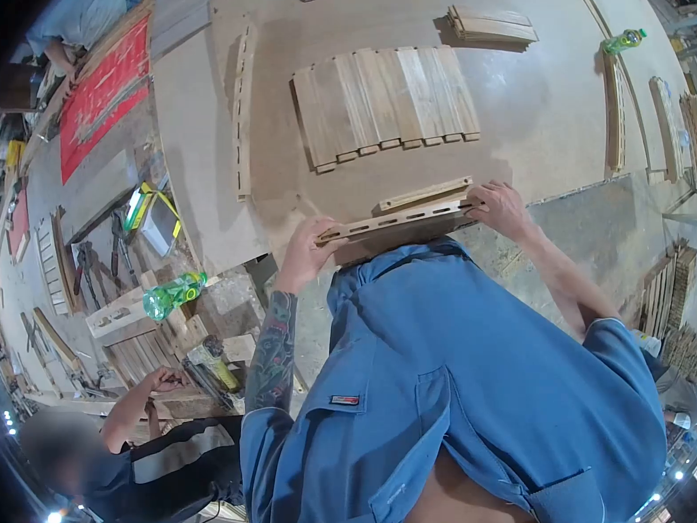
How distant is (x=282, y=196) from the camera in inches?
21.21

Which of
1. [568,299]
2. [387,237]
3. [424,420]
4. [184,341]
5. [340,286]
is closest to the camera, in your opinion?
[424,420]

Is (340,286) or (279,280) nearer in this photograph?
(279,280)

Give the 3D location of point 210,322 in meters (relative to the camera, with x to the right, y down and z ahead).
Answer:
(-0.399, 0.172, 0.696)

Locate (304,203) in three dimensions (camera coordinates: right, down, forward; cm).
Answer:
(-9.1, -11.9, 54.6)

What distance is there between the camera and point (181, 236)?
25.22 inches

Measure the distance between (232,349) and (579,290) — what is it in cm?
77.7

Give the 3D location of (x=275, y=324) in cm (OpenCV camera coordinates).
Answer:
(-11.6, 9.7, 40.7)

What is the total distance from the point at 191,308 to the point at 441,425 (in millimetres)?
739

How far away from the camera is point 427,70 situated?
1.522ft

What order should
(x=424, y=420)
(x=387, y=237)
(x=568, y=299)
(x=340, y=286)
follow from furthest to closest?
1. (x=340, y=286)
2. (x=387, y=237)
3. (x=568, y=299)
4. (x=424, y=420)

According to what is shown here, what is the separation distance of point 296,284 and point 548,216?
5.572 feet

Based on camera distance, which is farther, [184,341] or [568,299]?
[184,341]

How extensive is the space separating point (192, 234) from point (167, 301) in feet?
0.755

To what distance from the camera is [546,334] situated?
231mm

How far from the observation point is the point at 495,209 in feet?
1.354

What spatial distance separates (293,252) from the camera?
448mm

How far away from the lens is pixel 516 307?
295mm

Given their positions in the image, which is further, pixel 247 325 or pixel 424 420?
pixel 247 325

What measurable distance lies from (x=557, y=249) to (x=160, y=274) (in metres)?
0.988

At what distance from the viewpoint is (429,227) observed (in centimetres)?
51.0

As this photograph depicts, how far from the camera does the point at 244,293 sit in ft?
2.194

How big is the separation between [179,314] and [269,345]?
1.458ft
